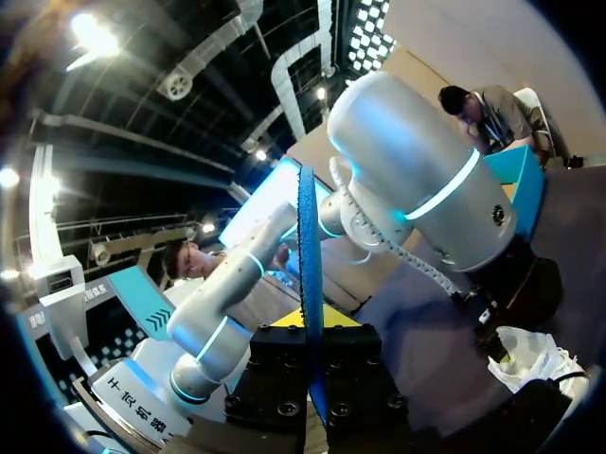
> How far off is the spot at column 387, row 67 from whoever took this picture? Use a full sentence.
The camera sees the spot at column 387, row 67 at a depth of 172.4 cm.
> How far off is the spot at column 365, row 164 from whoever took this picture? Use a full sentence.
The camera sees the spot at column 365, row 164 at a depth of 15.6 cm.
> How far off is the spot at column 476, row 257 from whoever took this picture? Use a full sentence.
The camera sees the spot at column 476, row 257 at a depth of 12.5 cm.
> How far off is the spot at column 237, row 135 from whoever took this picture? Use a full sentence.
The camera sees the spot at column 237, row 135 at a depth of 537.4 cm.
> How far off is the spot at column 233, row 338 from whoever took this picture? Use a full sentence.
The camera sees the spot at column 233, row 338 at a depth of 32.4 cm.
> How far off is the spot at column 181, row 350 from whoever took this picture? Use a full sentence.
The camera sees the spot at column 181, row 350 at a depth of 41.9 cm.
